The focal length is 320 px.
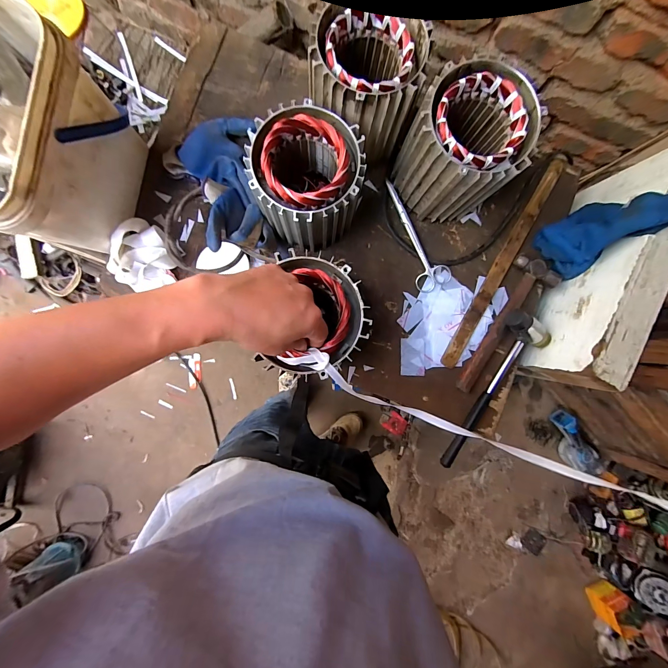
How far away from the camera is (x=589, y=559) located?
107.5 cm

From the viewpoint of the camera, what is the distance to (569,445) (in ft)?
3.714

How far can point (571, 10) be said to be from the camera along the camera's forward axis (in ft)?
1.443

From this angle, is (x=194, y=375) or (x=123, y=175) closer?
(x=123, y=175)

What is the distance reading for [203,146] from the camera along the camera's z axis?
46.3 cm

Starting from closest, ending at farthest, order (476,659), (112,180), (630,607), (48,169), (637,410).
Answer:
(48,169) → (112,180) → (637,410) → (630,607) → (476,659)

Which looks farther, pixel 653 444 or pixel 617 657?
pixel 617 657

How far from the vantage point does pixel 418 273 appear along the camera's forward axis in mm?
519

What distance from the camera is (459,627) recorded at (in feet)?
3.584

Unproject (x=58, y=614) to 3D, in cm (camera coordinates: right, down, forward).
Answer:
(-14.3, 14.6, 16.7)

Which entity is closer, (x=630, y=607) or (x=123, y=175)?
(x=123, y=175)

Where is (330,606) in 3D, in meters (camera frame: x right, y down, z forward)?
(-0.003, 0.208, 0.247)

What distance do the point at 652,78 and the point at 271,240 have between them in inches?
23.82

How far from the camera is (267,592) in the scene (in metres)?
0.241

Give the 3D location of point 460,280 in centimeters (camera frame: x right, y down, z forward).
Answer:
(20.5, -8.7, 52.3)

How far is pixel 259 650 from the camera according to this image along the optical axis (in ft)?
0.653

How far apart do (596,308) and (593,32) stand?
390mm

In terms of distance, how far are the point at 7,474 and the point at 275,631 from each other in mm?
1517

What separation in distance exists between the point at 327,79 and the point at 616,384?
0.523 m

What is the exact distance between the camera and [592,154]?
633 mm

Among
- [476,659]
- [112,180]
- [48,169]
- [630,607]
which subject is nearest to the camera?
[48,169]

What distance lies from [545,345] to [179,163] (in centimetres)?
62.4

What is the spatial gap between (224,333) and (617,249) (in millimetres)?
536
